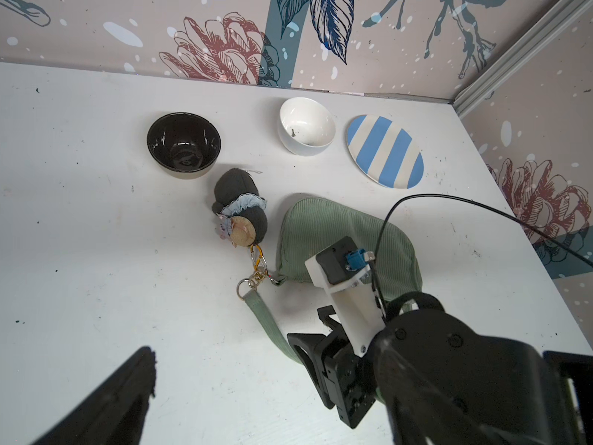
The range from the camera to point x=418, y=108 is seventy-five centimetres.
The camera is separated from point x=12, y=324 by twenty-seven centimetres.
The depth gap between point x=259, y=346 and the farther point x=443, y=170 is thirty-one centimetres.
